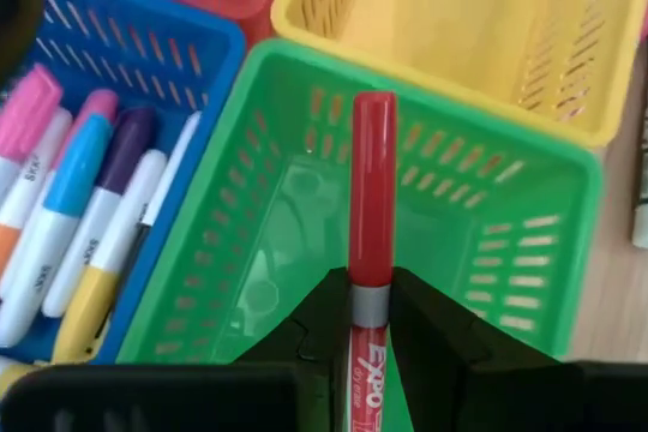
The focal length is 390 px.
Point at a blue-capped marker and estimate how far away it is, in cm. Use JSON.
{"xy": [60, 211], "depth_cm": 13.8}
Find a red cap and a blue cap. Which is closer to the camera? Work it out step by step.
Red cap: pixel (375, 136), depth ≈ 8.9 cm
Blue cap: pixel (71, 190), depth ≈ 13.9 cm
Comparison: 8.9 < 13.9
Answer: red cap
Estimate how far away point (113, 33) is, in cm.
13.3
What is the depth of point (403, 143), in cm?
14.0
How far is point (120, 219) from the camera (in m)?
0.15
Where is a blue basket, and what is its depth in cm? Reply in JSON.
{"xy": [154, 49], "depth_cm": 13.4}
